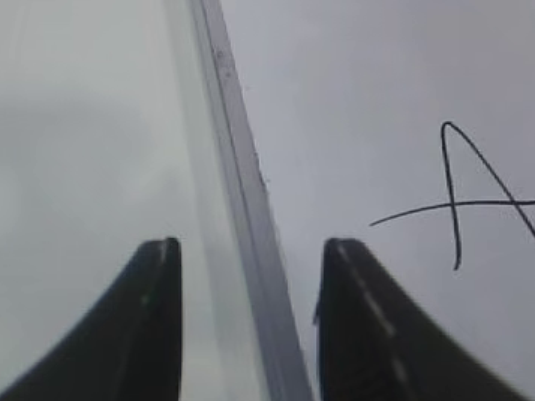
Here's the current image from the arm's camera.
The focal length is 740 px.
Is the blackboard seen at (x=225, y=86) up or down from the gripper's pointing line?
down

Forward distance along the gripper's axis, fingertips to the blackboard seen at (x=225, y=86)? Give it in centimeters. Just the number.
26.1

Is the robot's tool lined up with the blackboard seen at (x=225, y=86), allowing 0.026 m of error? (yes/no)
No

